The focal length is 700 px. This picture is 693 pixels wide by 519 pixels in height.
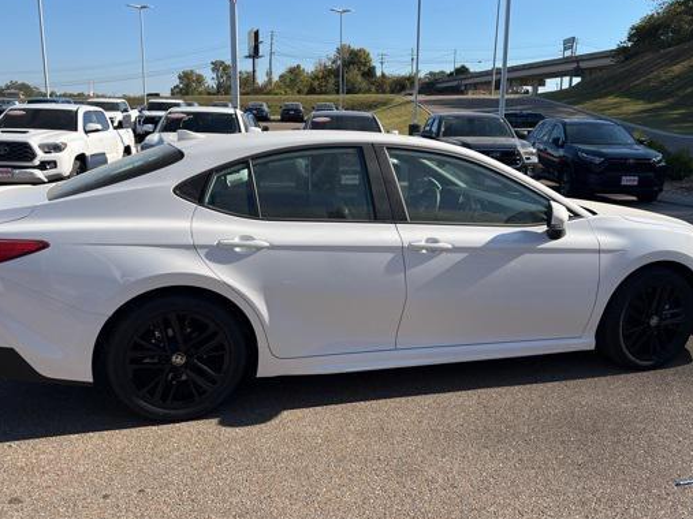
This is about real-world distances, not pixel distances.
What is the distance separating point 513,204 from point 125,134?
13.1 metres

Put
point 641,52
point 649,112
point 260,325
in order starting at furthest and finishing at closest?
point 641,52 → point 649,112 → point 260,325

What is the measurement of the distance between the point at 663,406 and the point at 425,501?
1822 mm

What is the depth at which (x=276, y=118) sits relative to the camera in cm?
7166

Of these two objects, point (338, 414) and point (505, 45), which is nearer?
point (338, 414)

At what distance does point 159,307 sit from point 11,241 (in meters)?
0.79

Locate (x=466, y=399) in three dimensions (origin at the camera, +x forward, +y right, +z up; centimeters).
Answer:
(417, 71, -83)

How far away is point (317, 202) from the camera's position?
397cm

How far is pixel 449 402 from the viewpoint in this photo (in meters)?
4.12

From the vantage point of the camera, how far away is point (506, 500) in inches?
123

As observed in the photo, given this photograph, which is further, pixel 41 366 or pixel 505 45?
pixel 505 45

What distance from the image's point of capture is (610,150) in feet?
44.0

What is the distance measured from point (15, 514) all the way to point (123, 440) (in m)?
0.71

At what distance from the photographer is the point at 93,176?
13.6 ft

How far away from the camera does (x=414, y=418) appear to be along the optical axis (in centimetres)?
391

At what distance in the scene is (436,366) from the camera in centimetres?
469

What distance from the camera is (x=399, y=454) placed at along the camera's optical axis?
3.51m

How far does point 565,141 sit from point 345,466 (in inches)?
482

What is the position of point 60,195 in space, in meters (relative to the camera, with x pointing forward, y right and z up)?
(3.86, -1.57, 0.35)

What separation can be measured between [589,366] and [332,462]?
213cm

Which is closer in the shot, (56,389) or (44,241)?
(44,241)

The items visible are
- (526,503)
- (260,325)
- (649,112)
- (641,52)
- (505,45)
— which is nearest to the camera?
(526,503)

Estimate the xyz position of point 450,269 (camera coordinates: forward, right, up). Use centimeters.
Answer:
(400, 59, -6)
